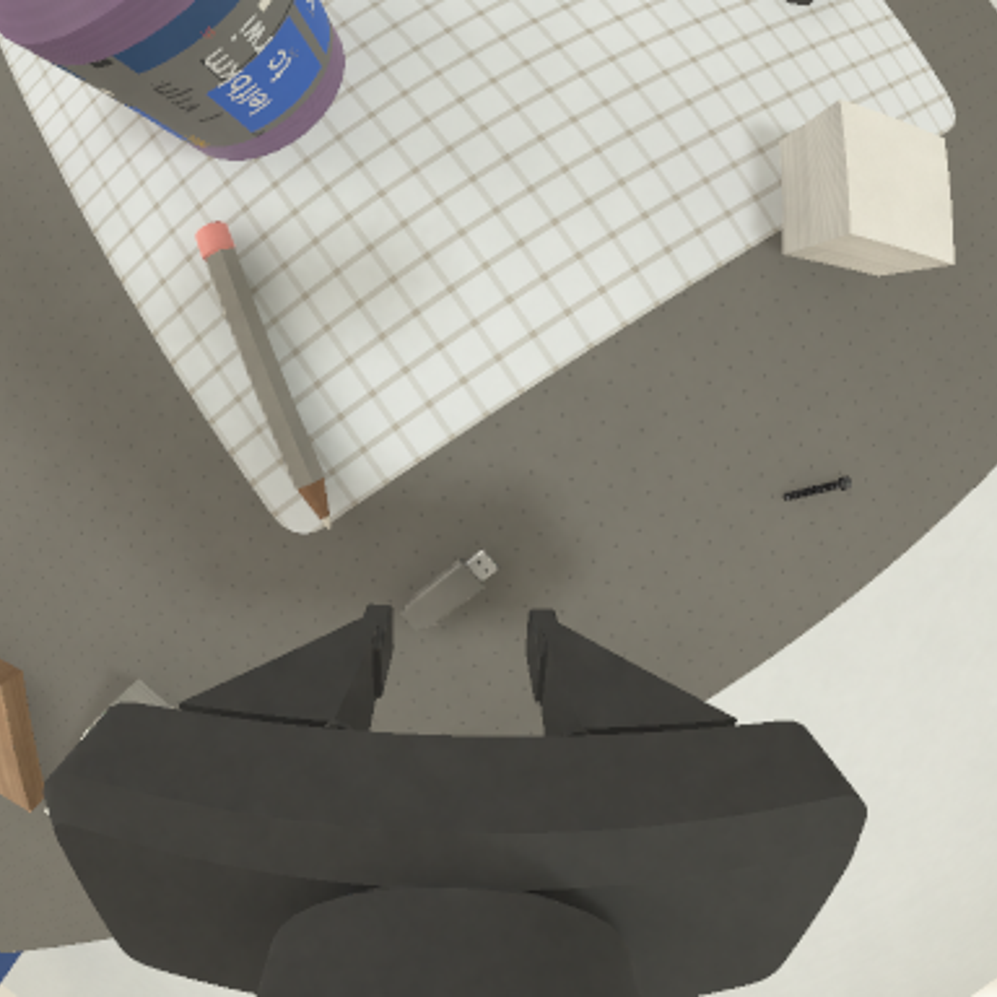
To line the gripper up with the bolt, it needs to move 12 cm to the right.
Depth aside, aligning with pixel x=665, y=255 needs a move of 6 cm to the right and 10 cm up.
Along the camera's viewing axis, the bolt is 16 cm out.
